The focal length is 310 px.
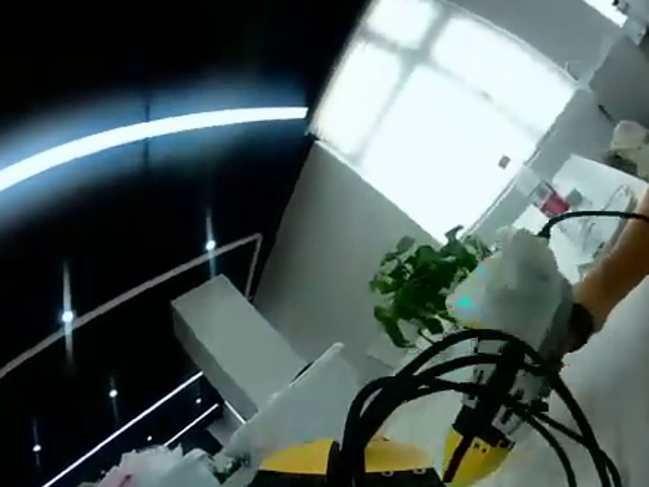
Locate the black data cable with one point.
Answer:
(592, 477)

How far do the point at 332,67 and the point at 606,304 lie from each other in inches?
121.64

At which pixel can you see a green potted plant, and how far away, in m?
(422, 282), 0.840 m

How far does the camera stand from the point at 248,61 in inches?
85.06

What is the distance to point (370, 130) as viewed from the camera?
272.6cm

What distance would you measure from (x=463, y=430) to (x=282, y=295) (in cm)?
413.9

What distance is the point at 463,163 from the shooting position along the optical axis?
7.486ft

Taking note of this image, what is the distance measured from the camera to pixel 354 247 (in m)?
3.185

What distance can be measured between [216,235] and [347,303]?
5.432 feet

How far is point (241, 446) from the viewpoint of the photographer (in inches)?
22.68

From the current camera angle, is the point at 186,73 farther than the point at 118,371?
No

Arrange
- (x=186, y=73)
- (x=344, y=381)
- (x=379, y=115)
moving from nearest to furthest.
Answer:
1. (x=344, y=381)
2. (x=186, y=73)
3. (x=379, y=115)

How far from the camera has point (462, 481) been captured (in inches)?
6.47

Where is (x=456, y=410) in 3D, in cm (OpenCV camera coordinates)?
(20.8, 26.0, 40.8)

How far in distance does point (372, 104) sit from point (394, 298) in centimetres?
228.1

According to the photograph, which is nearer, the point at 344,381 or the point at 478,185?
the point at 344,381

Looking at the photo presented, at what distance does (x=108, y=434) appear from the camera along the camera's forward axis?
3.388 metres

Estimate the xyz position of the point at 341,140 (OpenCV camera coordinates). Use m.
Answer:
(0.153, -1.013, 2.953)

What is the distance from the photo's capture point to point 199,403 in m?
4.773
